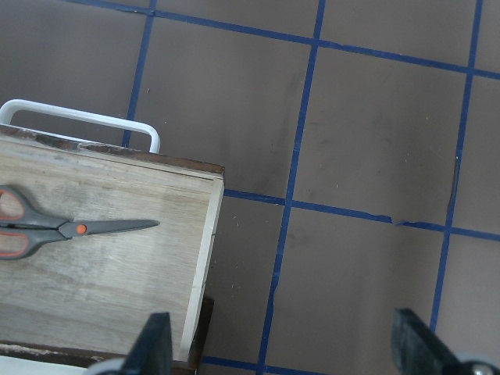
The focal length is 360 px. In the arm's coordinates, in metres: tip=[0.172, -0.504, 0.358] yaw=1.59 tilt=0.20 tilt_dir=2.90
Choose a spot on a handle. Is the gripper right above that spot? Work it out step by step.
Handle: pixel (12, 105)
Going straight down, the gripper lands at: (250, 251)
Gap right in the image ≈ -0.246 m
Gap up in the image ≈ 0.167 m
Image right, in the arm's axes = (cos(yaw), sin(yaw)) = (cos(1.59), sin(1.59)) = (-0.019, 1.000)
Image up, in the arm's axes = (-sin(yaw), cos(yaw)) = (-1.000, -0.019)
Move = gap right · image right + gap up · image up = -0.246 · (-0.019, 1.000) + 0.167 · (-1.000, -0.019) = (-0.162, -0.249) m
New position = tip + move = (0.172, -0.504) + (-0.162, -0.249) = (0.010, -0.753) m
Distance to move = √((-0.162)² + (-0.249)²) = 0.297 m
Lined up (within 0.02 m)? 0.297 ≥ 0.02, so no
